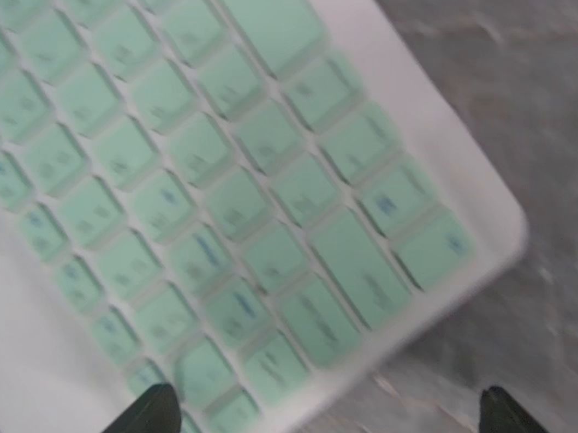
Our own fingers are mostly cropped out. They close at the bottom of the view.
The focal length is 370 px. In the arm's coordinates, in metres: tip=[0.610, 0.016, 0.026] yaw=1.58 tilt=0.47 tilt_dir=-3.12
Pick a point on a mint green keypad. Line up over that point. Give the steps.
Mint green keypad: at (273, 368)
Going straight down, the gripper lands at: (324, 392)
Error right in the picture ≈ -0.015 m
Error up in the picture ≈ 0.006 m
Picture right, in the arm's axes = (cos(yaw), sin(yaw)) = (cos(1.58), sin(1.58)) = (-0.009, 1.000)
Picture up, in the arm's axes = (-sin(yaw), cos(yaw)) = (-1.000, -0.009)
Move = error right * picture right + error up * picture up = -0.015 * (-0.009, 1.000) + 0.006 * (-1.000, -0.009) = (-0.006, -0.015) m
Target = tip + move = (0.610, 0.016) + (-0.006, -0.015) = (0.604, 0.001) m
Length of the move = sqrt((-0.006)^2 + (-0.015)^2) = 0.016 m
Lined up before the move (within 0.02 m)? 0.016 < 0.02, so yes
